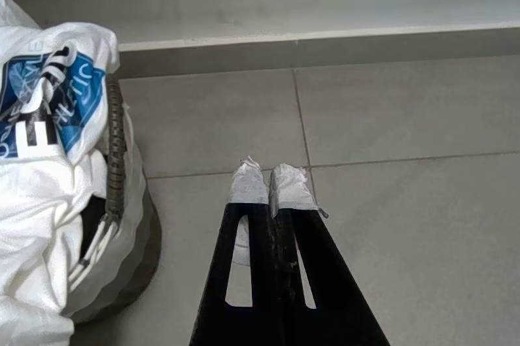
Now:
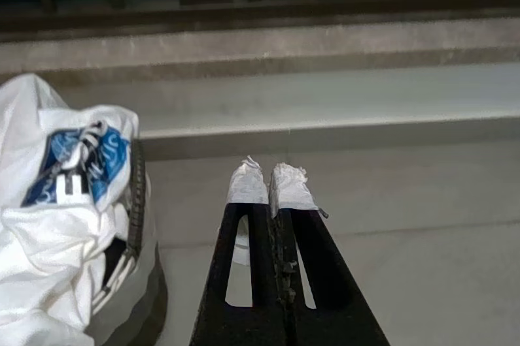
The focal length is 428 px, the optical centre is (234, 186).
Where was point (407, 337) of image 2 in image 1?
[414, 276]
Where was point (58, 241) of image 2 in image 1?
[23, 205]
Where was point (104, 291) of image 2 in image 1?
[82, 264]
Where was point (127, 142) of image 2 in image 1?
[102, 73]
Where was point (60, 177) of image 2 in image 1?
[20, 125]
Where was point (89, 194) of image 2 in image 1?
[57, 144]
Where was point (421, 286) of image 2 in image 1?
[433, 222]
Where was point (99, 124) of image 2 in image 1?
[66, 50]
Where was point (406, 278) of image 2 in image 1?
[418, 213]
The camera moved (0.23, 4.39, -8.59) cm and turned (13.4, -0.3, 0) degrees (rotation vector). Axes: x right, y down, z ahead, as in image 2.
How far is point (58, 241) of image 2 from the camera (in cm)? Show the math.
Match in image 1: (23, 205)
Lens distortion: small
Corrected for the turn = (23, 205) rotated by (-13.4, 0.3, 0) degrees = (18, 308)
Parallax in y = 308 - 241 = 67 px
Pixels from centre = 308 - 186 = 122 px
Depth = (focal length * move down - pixels from centre * move ahead) / parallax = (428 * 4.39 - 122 * (-8.59)) / 67 = (1878.92 - (-1047.98)) / 67 = 2926.9 / 67 = 43.7 cm
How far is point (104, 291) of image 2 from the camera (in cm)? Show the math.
Match in image 1: (82, 264)
Lens distortion: small
Corrected for the turn = (82, 264) rotated by (-13.4, 0.3, 0) degrees = (73, 374)
Parallax in y = 374 - 291 = 83 px
Pixels from centre = 374 - 186 = 188 px
Depth = (focal length * move down - pixels from centre * move ahead) / parallax = (428 * 4.39 - 188 * (-8.59)) / 83 = (1878.92 - (-1614.92)) / 83 = 3493.84 / 83 = 42.1 cm
